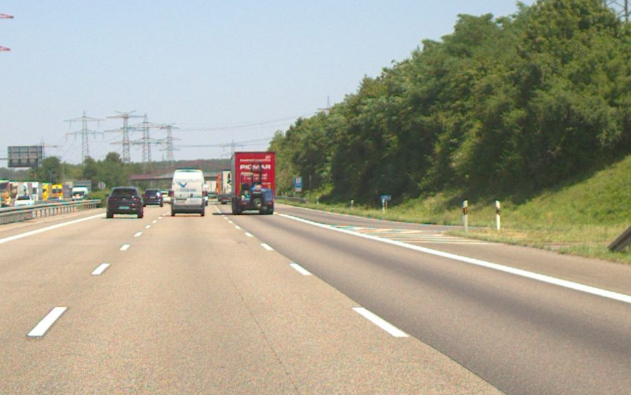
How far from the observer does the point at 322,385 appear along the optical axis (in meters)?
18.1

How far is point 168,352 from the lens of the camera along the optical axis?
849 inches

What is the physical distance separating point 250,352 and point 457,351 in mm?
2066

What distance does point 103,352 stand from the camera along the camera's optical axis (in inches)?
845

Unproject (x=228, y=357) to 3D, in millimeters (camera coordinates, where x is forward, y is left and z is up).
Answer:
(21241, 789, -1427)

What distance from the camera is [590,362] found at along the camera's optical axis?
819 inches

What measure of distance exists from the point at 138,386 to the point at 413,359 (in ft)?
11.9

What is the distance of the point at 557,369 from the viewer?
65.2ft

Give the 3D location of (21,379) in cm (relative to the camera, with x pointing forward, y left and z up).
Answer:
(1846, 231, -142)

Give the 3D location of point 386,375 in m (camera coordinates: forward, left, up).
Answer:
(19.40, -0.58, -1.45)

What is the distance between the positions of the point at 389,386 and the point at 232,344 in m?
4.86

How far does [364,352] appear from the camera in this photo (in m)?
21.8

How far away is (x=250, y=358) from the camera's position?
20.7 meters

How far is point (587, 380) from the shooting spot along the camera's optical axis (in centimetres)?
1891

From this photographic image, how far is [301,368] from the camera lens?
19751 mm
